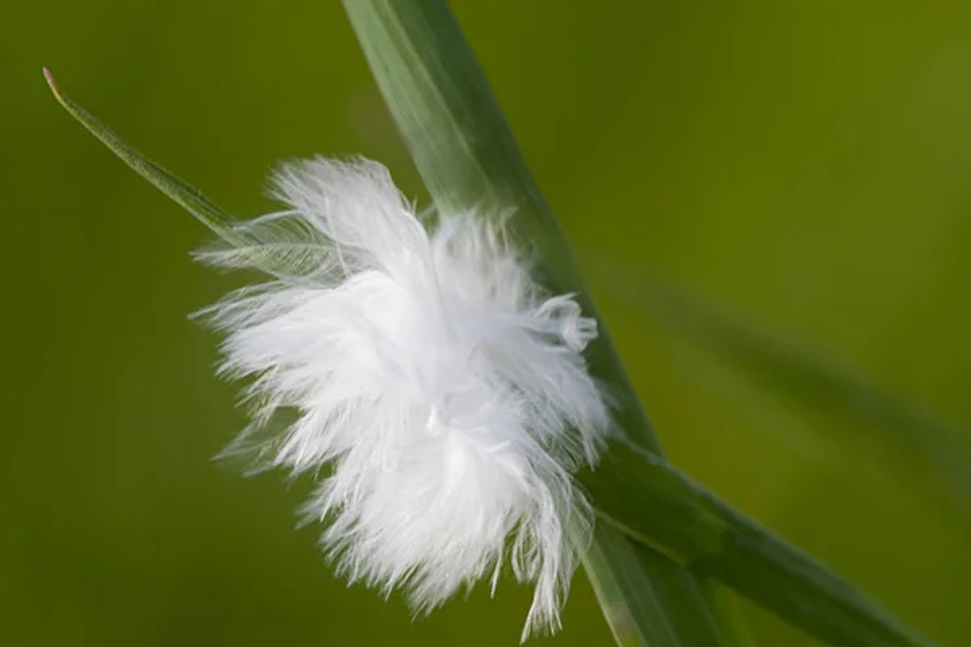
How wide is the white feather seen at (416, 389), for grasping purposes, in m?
0.028
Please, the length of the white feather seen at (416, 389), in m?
0.042
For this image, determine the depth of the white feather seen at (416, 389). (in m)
0.122
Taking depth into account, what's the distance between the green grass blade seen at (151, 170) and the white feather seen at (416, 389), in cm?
2.6
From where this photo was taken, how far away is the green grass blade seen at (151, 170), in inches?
4.4
